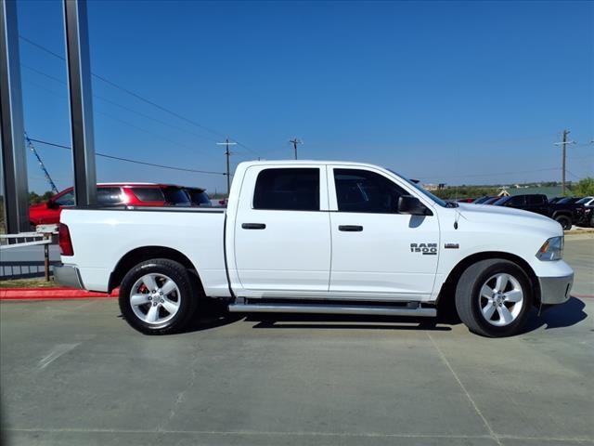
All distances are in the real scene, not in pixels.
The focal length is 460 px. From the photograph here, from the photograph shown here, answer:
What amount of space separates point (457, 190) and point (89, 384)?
62.3m

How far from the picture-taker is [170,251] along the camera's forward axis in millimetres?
5328

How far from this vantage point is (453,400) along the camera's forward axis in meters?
3.59

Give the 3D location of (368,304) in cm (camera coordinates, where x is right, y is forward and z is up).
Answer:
(82, 525, -92)

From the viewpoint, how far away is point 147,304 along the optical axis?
5270mm

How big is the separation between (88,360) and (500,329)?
4.27 metres

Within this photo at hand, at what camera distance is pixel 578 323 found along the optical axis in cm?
565

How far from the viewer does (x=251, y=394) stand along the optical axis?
12.3 ft

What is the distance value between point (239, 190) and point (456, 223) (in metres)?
2.39

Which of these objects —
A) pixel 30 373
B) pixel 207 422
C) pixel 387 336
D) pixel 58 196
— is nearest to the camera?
pixel 207 422

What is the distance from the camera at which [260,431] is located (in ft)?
10.4

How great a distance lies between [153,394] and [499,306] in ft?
11.8

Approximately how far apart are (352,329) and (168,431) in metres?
2.71

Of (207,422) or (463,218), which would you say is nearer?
(207,422)

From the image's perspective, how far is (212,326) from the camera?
561 centimetres

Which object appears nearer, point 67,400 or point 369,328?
point 67,400

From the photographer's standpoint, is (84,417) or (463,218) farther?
(463,218)

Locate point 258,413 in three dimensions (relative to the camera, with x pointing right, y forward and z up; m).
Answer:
(-0.28, 3.42, -1.40)

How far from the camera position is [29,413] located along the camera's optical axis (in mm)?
3457

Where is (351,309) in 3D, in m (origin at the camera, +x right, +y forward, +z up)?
(0.59, 5.00, -0.94)

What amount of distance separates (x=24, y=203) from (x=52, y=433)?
7.59 m

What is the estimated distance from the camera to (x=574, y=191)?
54.8 m

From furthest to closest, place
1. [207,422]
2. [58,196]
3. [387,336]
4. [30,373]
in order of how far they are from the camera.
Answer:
[58,196], [387,336], [30,373], [207,422]
